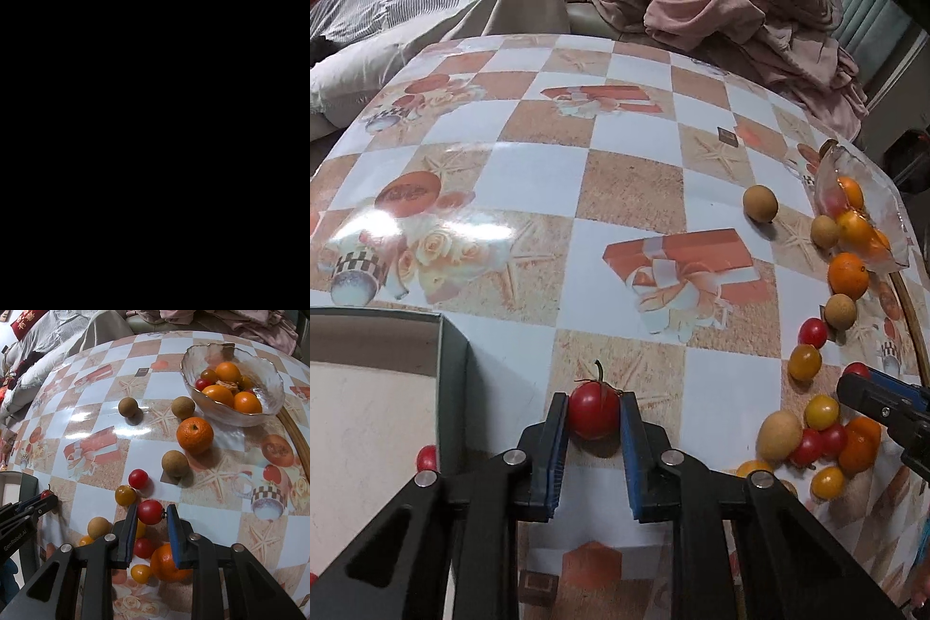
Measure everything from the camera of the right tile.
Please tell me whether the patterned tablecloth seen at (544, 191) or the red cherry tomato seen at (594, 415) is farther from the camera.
patterned tablecloth
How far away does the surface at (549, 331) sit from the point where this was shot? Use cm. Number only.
13.7
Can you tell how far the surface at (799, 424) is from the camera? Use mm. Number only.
125
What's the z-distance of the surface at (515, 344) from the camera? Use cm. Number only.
13.2
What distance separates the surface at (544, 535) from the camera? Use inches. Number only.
4.1
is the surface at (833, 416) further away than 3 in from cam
Yes
